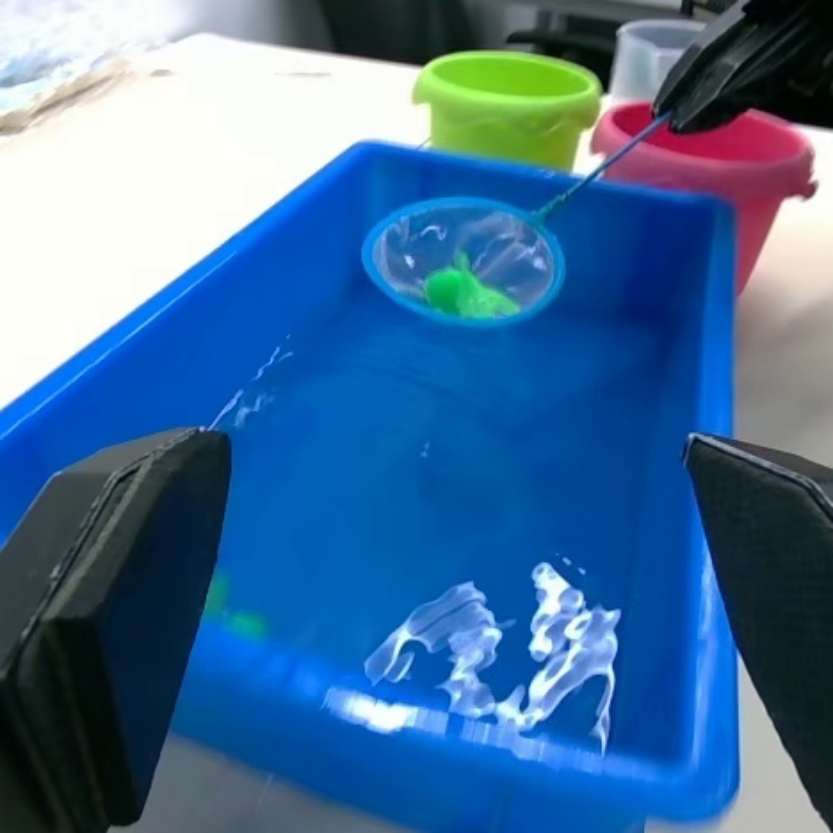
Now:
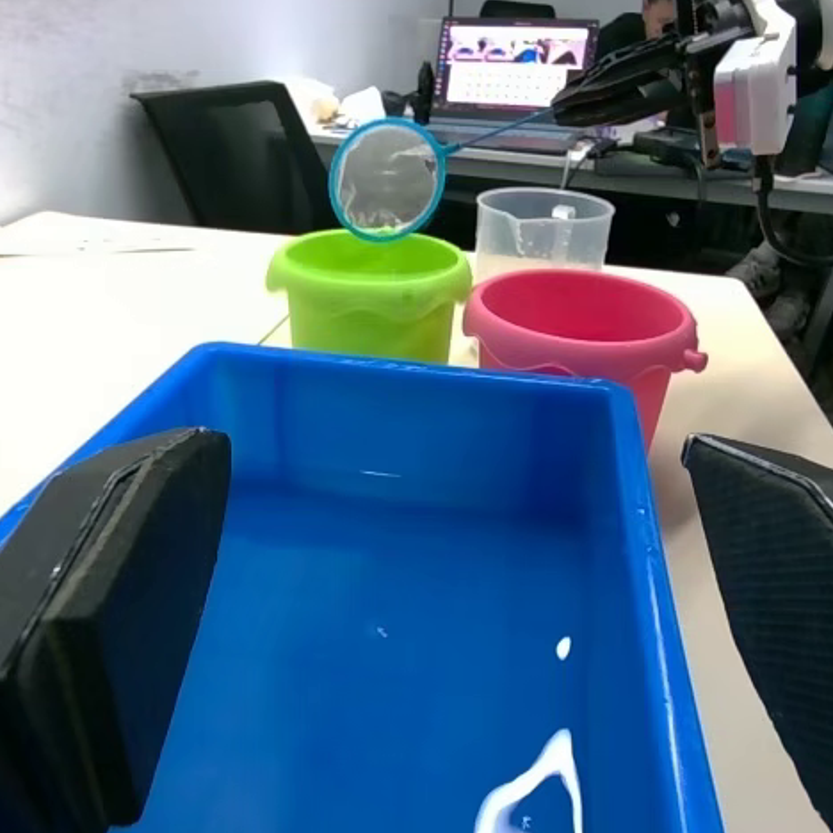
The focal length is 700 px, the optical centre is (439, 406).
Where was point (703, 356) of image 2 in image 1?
[815, 185]
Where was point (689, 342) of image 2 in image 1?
[804, 171]
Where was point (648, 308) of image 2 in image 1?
[770, 136]
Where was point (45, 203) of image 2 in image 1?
[204, 24]
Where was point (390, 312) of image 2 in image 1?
[524, 128]
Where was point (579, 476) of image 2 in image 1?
[677, 283]
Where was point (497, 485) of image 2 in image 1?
[603, 285]
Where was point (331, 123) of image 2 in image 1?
out of view
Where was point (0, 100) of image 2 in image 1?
out of view
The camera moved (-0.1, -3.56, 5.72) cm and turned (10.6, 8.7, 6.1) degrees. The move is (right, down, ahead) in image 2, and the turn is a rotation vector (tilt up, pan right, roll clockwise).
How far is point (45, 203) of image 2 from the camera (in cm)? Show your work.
Same point in image 1: (204, 24)
Lens distortion: small
Corrected for the turn = (204, 24) rotated by (-10.6, -8.7, -6.1) degrees = (69, 191)
Shift in x = 69 - 45 = 24 px
Pixels from centre = 69 - 439 = -370 px
Depth = (focal length * move right - pixels from centre * move ahead) / shift = (700 * (-0.1) - (-370) * 5.72) / 24 = (-70 - (-2116.4)) / 24 = 2046.4 / 24 = 85.3 cm
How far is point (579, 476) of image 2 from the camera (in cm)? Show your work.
Same point in image 1: (677, 283)
Lens distortion: small
Corrected for the turn = (677, 283) rotated by (-10.6, -8.7, -6.1) degrees = (554, 398)
Shift in y = 398 - 476 = -78 px
Pixels from centre = 398 - 406 = -8 px
Depth = (focal length * move down - pixels from centre * move ahead) / shift = (700 * (-3.56) - (-8) * 5.72) / (-78) = (-2492 - (-45.76)) / (-78) = -2446.24 / (-78) = 31.4 cm
